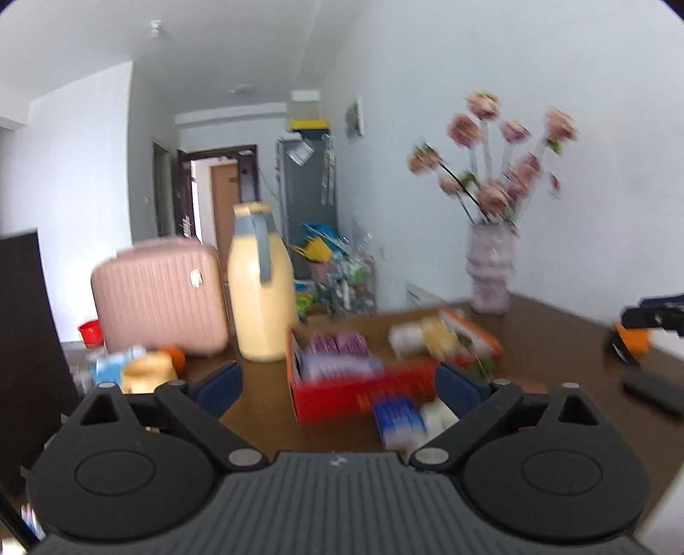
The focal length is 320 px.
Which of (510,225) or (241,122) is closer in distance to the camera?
(510,225)

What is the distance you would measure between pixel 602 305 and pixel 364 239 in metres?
1.994

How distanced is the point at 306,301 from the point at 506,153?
2.235 m

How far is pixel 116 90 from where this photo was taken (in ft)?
6.343

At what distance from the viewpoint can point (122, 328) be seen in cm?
55.8

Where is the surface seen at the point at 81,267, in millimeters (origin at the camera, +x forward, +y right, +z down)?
(2199, -2348, -173)

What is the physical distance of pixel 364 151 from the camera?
2222 millimetres

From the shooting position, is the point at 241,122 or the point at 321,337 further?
the point at 241,122

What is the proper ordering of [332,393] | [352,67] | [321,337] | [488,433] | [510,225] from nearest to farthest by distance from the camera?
[488,433] < [332,393] < [321,337] < [510,225] < [352,67]

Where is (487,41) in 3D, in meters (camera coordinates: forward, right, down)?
(0.775, 0.512, -0.852)

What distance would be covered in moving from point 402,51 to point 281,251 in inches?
58.61

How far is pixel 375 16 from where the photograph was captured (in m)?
1.523

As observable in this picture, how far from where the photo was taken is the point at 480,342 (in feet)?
1.635

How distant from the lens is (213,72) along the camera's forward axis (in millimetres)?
2650

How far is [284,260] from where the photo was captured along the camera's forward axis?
623mm

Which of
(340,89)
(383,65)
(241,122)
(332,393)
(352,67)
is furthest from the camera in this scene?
(241,122)

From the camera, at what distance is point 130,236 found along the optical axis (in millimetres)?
2300

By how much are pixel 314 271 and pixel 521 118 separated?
2.409 metres

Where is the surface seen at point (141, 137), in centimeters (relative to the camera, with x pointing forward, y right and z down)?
(246.9, -197.4, -147.4)

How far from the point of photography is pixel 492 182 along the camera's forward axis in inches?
23.27

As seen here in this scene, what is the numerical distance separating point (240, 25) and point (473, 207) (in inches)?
92.39

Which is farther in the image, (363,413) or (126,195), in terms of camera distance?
(126,195)

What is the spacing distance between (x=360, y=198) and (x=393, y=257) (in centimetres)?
71.5
